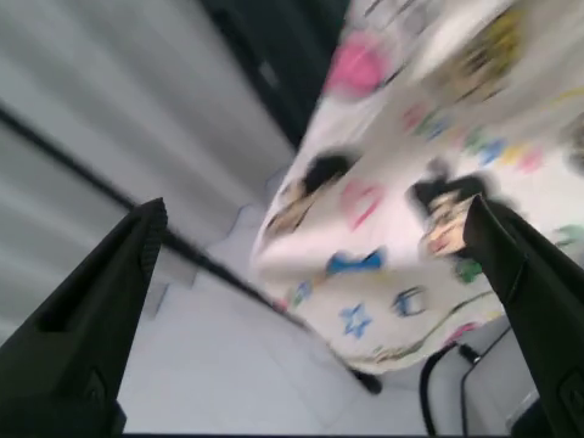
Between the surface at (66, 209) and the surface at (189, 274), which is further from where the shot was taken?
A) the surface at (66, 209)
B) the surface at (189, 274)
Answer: B
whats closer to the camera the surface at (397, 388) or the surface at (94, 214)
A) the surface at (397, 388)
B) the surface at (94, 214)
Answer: A
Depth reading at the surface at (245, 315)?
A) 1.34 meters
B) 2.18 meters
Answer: A
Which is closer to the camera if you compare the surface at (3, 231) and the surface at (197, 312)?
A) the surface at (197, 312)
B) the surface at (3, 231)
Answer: B
